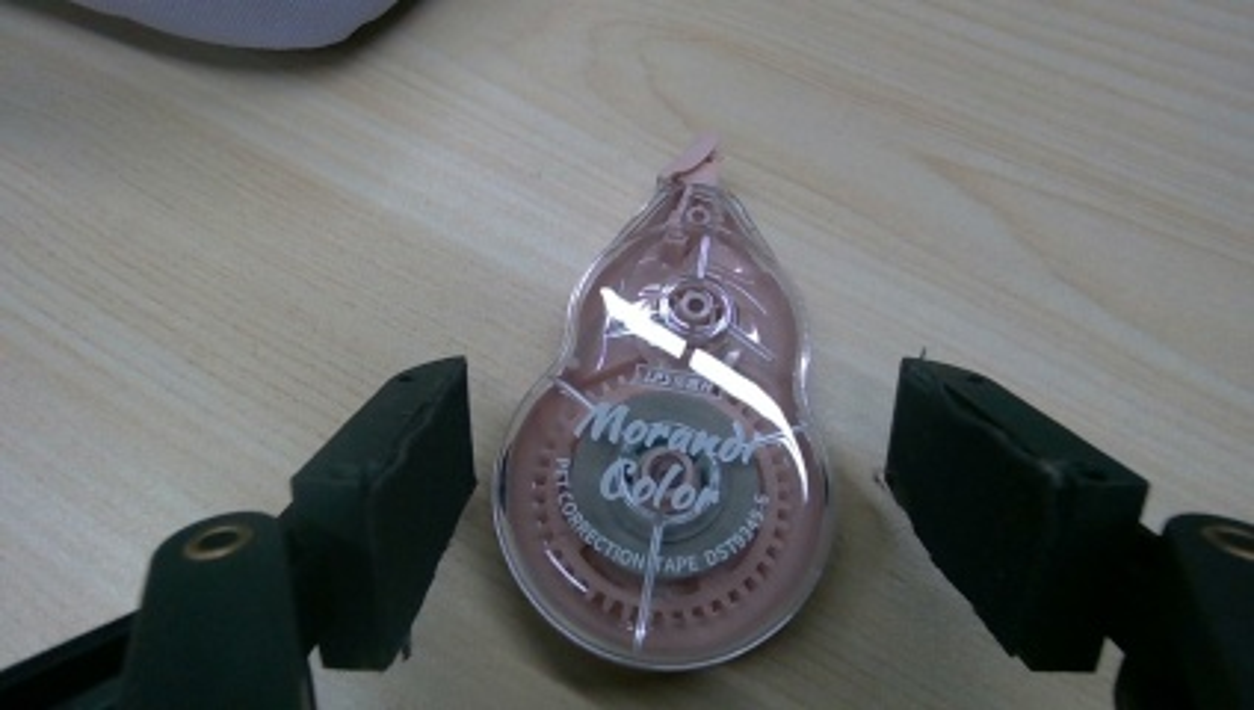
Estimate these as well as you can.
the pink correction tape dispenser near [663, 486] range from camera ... 9.4 cm
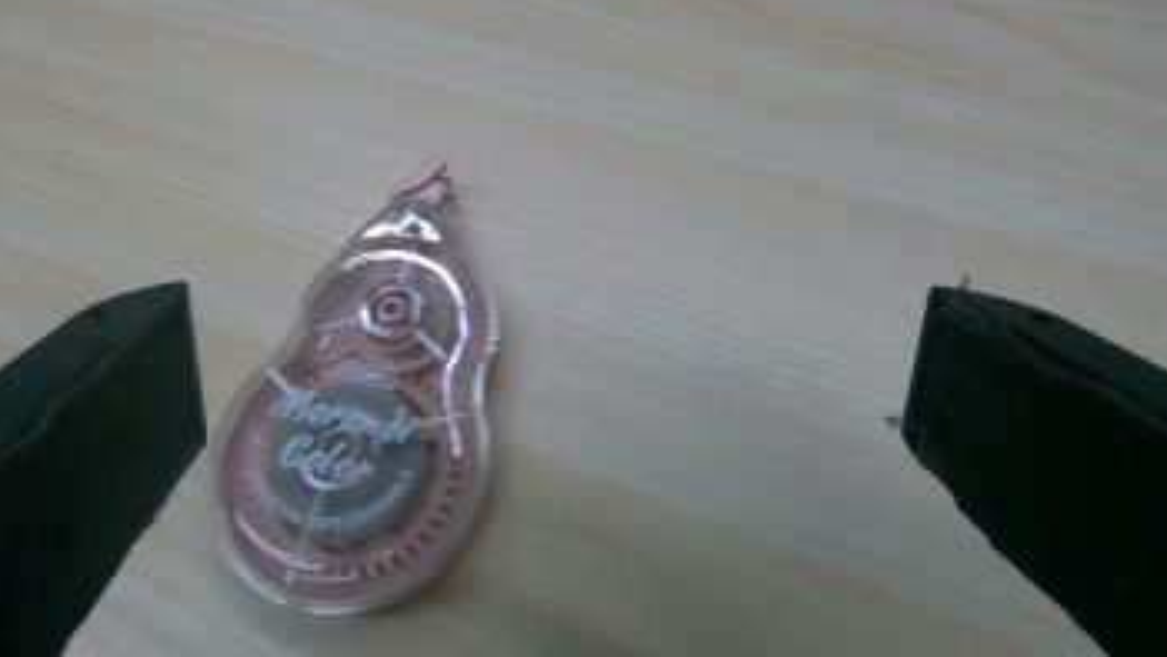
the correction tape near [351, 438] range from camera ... 12.9 cm
